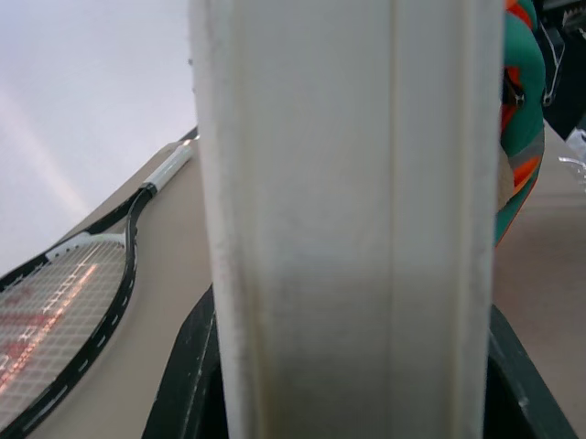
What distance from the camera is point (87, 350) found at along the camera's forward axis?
1.203ft

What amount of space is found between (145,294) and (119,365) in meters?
0.098

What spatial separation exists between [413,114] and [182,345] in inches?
2.31

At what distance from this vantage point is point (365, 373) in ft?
0.197

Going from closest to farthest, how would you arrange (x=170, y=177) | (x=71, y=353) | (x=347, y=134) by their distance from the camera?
1. (x=347, y=134)
2. (x=71, y=353)
3. (x=170, y=177)

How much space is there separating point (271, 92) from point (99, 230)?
2.015ft

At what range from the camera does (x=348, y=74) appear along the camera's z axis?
5.6 centimetres

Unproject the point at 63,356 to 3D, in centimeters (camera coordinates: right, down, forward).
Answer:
(-24.4, 14.5, 38.0)

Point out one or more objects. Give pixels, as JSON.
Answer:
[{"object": "backpack", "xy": [517, 137]}]

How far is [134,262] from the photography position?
49.0 cm

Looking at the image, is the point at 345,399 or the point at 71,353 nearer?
the point at 345,399

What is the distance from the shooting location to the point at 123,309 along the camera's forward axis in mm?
419

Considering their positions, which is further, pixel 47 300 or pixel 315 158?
pixel 47 300

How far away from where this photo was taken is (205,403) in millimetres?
60

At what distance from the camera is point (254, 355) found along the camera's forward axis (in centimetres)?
6.0

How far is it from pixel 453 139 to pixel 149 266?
0.487 metres

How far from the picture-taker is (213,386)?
6.4 centimetres

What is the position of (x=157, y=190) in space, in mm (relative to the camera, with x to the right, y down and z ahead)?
(-250, -55, 666)
